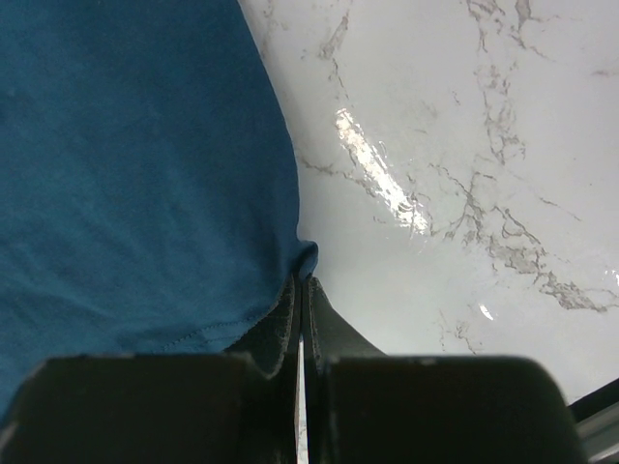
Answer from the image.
depth at the point at 259,241: 15.4 centimeters
estimated 3D distance, the point at 368,209 to the point at 252,62: 7.0 centimeters
camera depth of the point at 368,209: 15.2 centimeters
estimated depth of the point at 252,62: 13.2 centimeters
the point at 191,49 distance from viewpoint: 13.0 centimeters
